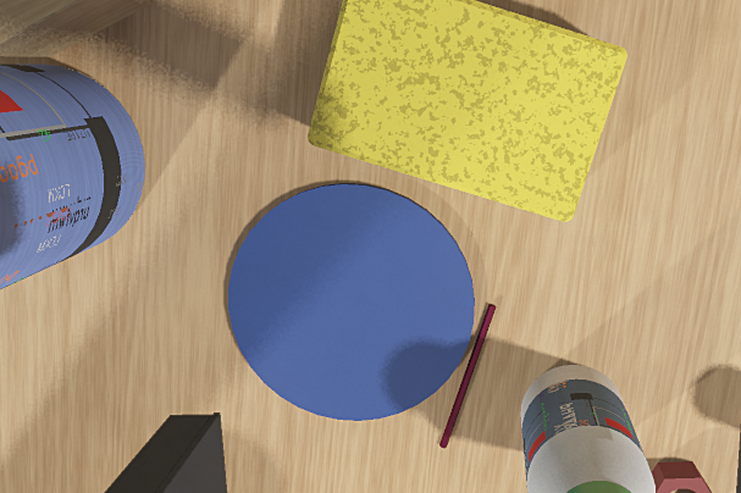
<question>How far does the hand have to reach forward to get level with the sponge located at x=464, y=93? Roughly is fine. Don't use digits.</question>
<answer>one hundred thirty-eight millimetres</answer>
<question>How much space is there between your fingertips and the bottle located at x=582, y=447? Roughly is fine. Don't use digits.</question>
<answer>one hundred twenty-two millimetres</answer>
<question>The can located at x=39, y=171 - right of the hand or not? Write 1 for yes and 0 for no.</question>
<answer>0</answer>
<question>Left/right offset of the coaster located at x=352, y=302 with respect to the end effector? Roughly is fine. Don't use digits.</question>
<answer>left fifty-one millimetres</answer>
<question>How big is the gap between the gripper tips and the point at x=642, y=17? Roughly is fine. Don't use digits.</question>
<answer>two hundred two millimetres</answer>
